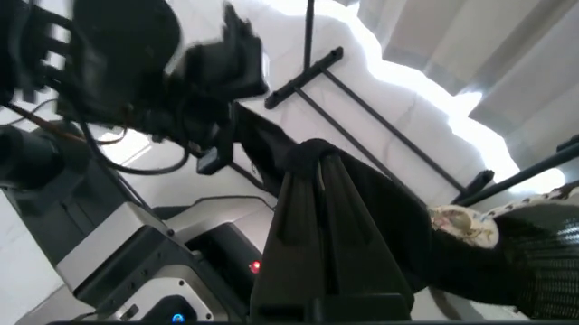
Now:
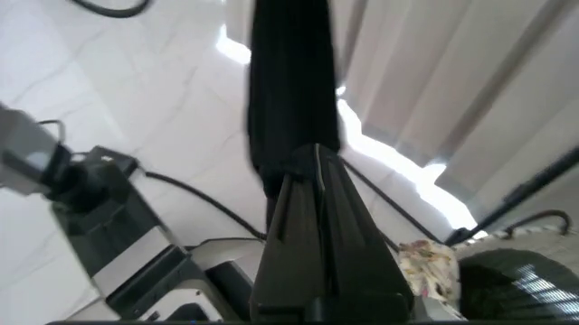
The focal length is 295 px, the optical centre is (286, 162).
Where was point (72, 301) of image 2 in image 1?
hidden
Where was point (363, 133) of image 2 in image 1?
[384, 58]
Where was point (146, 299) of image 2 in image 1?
[122, 288]
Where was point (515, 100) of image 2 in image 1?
out of view
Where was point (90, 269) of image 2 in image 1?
[52, 257]
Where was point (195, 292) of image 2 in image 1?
[178, 281]
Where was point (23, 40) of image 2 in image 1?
out of view
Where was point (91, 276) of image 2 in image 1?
[55, 265]
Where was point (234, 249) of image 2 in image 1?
[233, 209]
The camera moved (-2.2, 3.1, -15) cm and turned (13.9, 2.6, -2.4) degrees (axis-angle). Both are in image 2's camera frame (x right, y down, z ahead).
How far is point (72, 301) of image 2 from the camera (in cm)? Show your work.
In image 1: hidden, so can't triangulate
Estimated depth ≈ 94.1 cm
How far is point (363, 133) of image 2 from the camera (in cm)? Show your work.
In image 1: (384, 58)
Lens distortion: small
Without the rotation = (384, 58) rotated by (-13.9, -2.6, 2.4) degrees = (367, 138)
Parallax in y = 138 − 133 = 5 px, too small to triangulate
Estimated depth ≈ 137.9 cm
